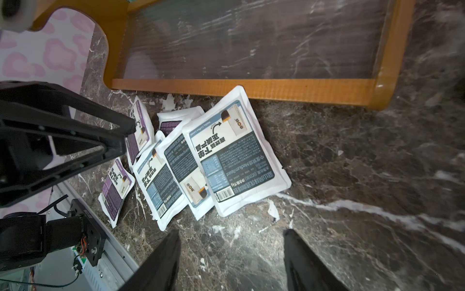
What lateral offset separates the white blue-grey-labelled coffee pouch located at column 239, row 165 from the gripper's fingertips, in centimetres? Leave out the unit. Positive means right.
1
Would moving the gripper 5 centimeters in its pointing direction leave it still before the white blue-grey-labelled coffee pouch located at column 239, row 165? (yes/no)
yes
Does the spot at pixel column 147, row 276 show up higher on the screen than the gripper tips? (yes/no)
no
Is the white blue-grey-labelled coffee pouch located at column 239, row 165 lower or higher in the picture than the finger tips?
higher
